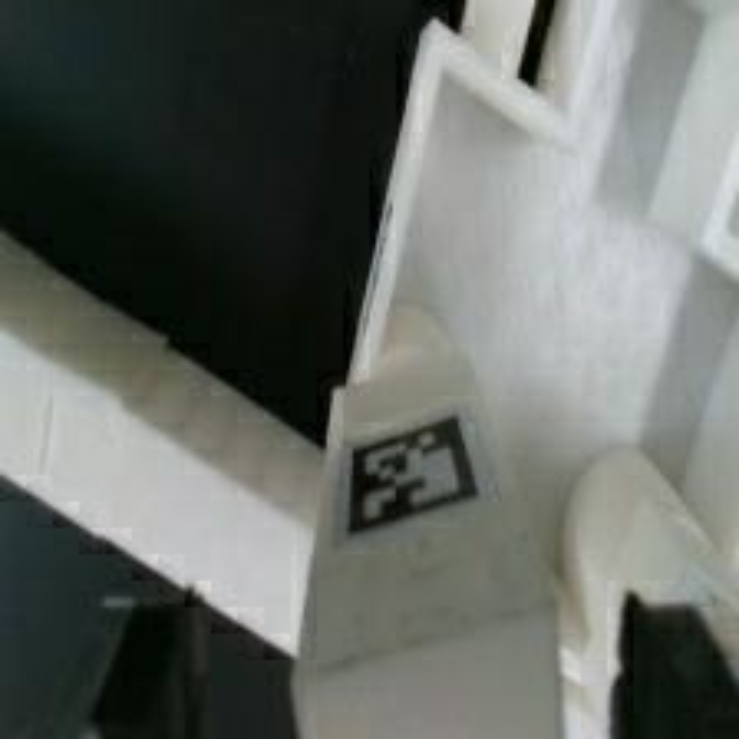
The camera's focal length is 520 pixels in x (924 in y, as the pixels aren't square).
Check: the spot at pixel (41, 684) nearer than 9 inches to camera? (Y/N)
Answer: Y.
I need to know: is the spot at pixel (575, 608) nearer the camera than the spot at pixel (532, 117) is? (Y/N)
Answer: N.
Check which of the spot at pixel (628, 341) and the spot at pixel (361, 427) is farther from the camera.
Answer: spot at pixel (628, 341)
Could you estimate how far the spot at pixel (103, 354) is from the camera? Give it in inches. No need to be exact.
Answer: 5
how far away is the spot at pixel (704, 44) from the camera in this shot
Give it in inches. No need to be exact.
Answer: 5
